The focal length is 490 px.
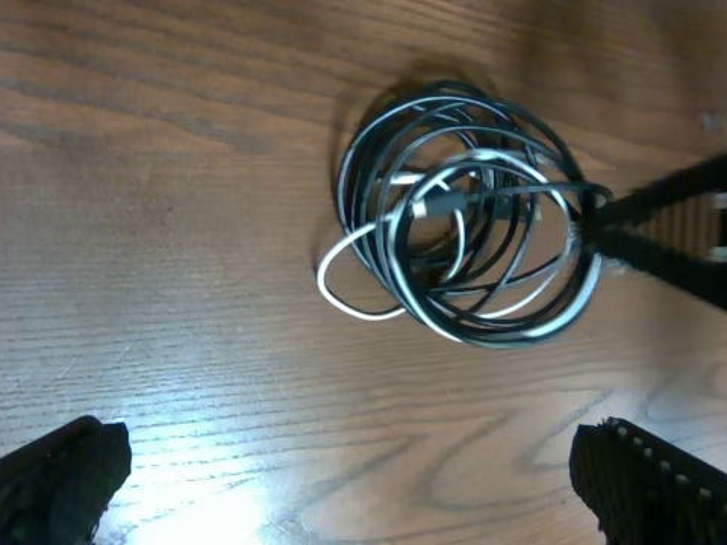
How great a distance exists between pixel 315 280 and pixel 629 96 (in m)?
0.28

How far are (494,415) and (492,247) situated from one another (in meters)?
0.12

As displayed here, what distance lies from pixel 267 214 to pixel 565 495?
1.126ft

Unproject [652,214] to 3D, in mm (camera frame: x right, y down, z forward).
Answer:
(127, -26, 218)

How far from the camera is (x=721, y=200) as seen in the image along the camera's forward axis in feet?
0.66

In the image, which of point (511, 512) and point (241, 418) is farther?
point (511, 512)

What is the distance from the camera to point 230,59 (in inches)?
9.45

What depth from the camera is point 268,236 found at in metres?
0.26

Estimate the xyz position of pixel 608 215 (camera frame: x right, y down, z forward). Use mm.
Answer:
(115, -27, 233)

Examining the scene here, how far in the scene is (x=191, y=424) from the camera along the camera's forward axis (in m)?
0.26

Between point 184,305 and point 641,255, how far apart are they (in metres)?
0.22

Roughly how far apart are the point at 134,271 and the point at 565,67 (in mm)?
304

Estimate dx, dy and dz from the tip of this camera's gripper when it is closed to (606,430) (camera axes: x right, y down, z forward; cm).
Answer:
(4.9, -0.4, -0.2)

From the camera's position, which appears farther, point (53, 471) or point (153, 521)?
point (153, 521)

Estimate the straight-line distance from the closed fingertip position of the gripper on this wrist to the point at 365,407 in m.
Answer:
0.22

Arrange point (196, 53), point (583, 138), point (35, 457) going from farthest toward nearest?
point (583, 138) → point (196, 53) → point (35, 457)

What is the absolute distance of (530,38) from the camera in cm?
32.1

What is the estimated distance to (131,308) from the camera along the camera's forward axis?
0.24 meters

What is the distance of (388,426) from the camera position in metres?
0.32

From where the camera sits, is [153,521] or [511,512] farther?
[511,512]

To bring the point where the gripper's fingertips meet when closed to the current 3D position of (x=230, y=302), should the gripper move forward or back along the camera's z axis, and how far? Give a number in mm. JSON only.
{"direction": "forward", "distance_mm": 164}

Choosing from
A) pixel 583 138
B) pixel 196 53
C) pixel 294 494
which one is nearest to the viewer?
pixel 196 53

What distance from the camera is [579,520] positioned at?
0.42 metres

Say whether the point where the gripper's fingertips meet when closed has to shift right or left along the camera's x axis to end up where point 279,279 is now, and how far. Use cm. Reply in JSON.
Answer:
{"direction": "left", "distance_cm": 4.3}

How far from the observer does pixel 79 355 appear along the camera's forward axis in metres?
0.23

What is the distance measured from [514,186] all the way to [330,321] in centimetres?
13.5

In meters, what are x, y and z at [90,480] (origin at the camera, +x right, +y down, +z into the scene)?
(-0.049, 0.037, 0.086)
